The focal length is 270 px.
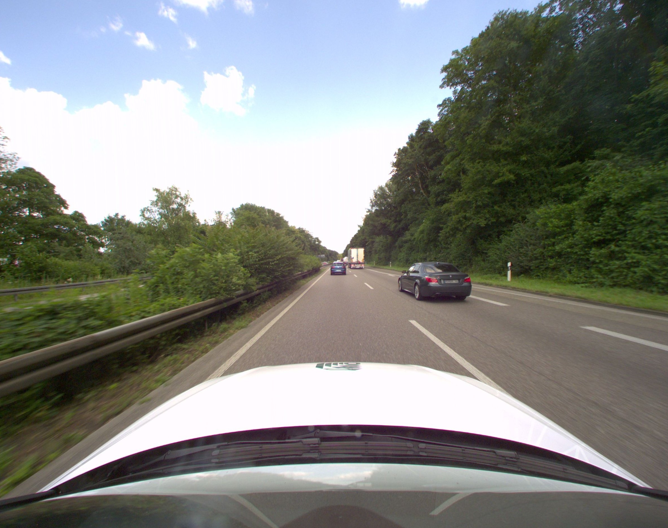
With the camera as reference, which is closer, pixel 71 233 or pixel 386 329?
pixel 386 329

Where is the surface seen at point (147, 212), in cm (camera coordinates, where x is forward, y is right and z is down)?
(3460, -2374, -645)

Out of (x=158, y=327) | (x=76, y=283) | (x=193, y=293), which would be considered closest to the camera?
(x=158, y=327)

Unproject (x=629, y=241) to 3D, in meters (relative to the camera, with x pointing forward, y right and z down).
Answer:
(10.23, 11.14, -0.86)

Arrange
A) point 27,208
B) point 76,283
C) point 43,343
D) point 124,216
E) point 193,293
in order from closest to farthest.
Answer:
point 43,343, point 193,293, point 76,283, point 27,208, point 124,216

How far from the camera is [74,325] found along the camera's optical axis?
317 centimetres

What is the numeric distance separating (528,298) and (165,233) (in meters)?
39.5

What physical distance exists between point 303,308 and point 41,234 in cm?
3822

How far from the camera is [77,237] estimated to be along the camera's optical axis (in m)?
33.3

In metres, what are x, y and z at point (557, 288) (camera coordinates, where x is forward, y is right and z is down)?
(11.45, 9.40, 1.02)

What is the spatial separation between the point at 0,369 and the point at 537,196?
2397cm

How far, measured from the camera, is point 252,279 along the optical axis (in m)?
8.81

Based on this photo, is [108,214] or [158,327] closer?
[158,327]

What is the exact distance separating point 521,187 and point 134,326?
2360 cm

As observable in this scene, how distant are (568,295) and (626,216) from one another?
4167 millimetres

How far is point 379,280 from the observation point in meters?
20.4

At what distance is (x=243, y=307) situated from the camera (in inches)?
317

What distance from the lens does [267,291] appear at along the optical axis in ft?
34.9

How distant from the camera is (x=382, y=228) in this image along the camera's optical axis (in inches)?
2179

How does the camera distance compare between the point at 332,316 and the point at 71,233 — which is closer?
the point at 332,316

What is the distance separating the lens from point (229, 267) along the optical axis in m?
6.90

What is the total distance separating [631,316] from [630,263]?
5.02 metres

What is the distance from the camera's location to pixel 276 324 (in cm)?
670
